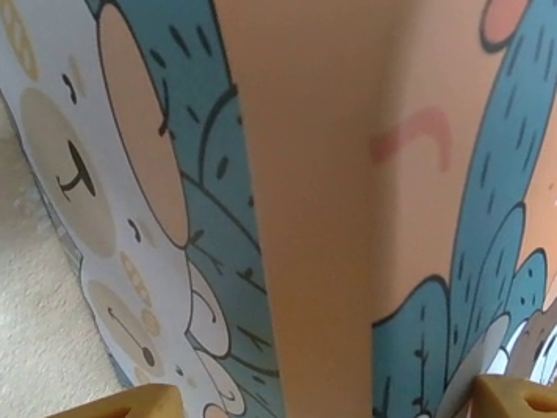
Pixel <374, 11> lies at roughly 4 centimetres from the camera.
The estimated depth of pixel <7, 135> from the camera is 10 centimetres.
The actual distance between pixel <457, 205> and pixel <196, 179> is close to 3 centimetres.
